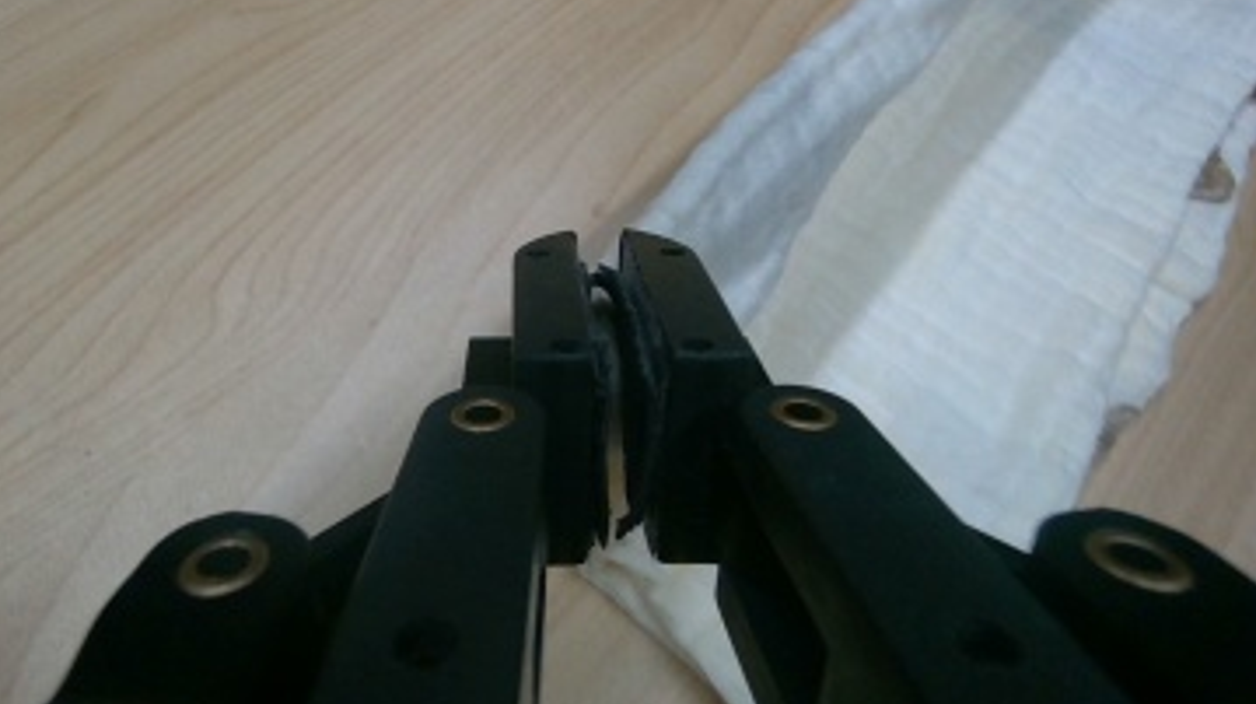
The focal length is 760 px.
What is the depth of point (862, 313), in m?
0.180
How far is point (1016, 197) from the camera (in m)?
0.201
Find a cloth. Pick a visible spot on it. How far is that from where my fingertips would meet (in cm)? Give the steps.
Where the fingertips would meet: at (614, 351), depth ≈ 11.2 cm
Cloth: at (946, 225), depth ≈ 19.5 cm
Ahead = object depth - fingertip depth = 19.5 - 11.2 = 8.3 cm
Right of the fingertips ≈ 9.4 cm
Down from the fingertips ≈ -2.8 cm
Total distance = √(ahead² + right² + down²) = √(8.3² + 9.4² + (-2.8)²) = 12.8 cm
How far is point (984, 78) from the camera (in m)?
0.220
